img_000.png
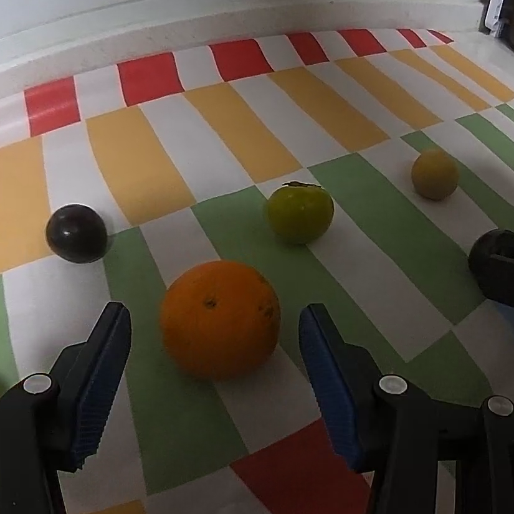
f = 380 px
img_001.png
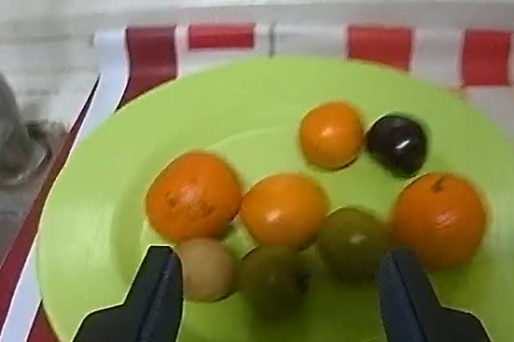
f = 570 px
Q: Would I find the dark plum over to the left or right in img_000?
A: left
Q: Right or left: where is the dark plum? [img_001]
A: right
